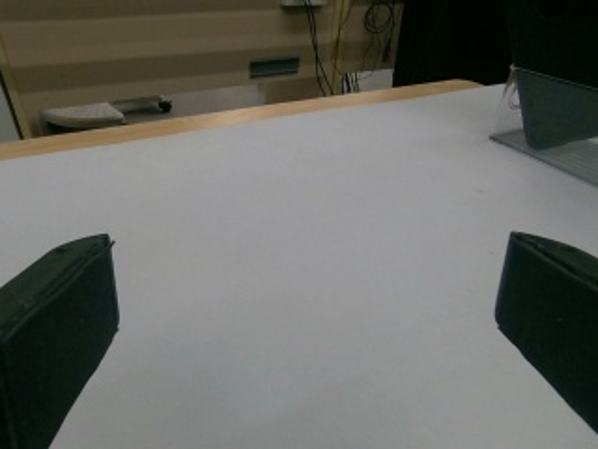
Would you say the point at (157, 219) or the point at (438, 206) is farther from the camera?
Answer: the point at (438, 206)
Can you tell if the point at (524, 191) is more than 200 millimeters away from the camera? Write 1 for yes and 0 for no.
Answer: 1
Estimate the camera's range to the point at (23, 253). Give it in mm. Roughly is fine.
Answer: 239 millimeters
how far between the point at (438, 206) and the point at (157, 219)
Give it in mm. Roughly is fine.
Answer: 211 millimeters
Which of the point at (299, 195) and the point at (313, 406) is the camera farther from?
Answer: the point at (299, 195)
